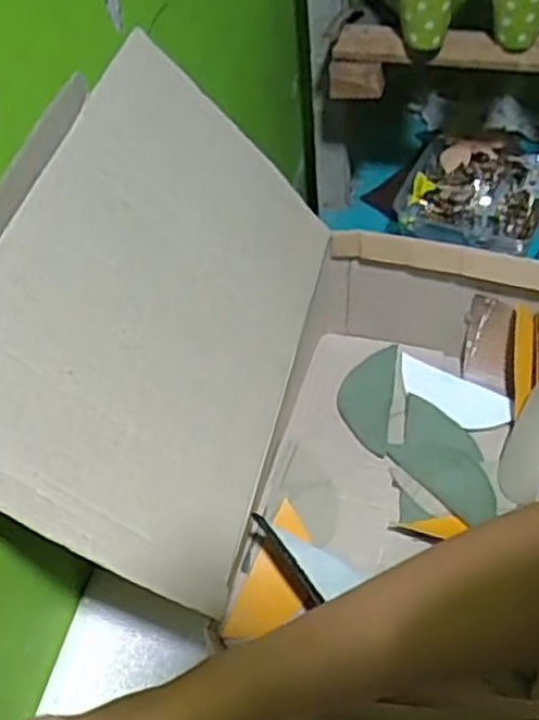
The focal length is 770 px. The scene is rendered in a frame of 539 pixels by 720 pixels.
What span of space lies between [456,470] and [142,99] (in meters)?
0.322

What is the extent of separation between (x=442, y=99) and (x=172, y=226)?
668mm

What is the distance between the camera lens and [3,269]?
380 mm

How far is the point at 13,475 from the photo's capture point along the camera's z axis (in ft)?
1.153

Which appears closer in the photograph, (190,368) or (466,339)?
(190,368)

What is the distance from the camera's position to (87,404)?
0.393 metres

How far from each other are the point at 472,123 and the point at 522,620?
87.3cm

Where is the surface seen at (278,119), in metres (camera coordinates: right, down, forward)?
(0.013, -0.299, 1.002)

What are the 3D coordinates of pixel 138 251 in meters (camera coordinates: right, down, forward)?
(-0.075, -0.061, 0.452)

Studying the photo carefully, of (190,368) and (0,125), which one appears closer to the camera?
(0,125)

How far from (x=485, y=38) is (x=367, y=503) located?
445 mm

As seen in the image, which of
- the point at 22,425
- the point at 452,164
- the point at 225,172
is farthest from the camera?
the point at 452,164

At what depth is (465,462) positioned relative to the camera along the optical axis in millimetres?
551

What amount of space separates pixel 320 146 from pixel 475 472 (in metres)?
0.490

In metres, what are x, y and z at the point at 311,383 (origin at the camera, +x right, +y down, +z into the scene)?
(0.034, 0.020, 0.628)

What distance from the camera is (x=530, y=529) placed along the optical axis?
1.074 feet

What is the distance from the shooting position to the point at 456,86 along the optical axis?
997 mm

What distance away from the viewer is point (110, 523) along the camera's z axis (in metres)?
0.376

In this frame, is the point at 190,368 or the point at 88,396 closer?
the point at 88,396

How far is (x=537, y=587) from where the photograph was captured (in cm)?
32.3

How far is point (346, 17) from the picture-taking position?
0.781m

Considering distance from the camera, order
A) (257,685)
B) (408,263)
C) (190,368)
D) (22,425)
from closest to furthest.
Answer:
1. (257,685)
2. (22,425)
3. (190,368)
4. (408,263)

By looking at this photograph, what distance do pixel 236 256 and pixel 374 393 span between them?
0.557ft
